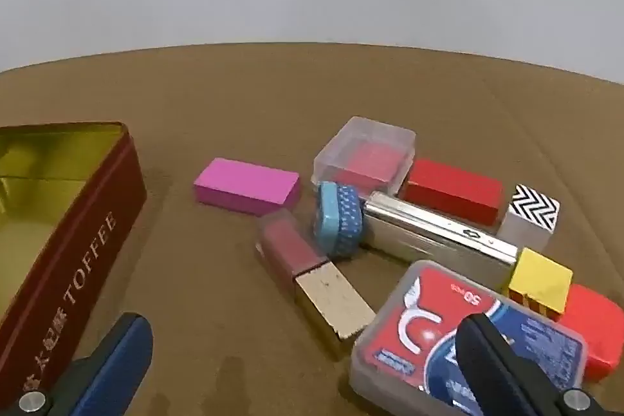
How wide is the pink block near (237, 185), for grasping purposes, in cm? No need to be exact. Just the number. Answer: 3
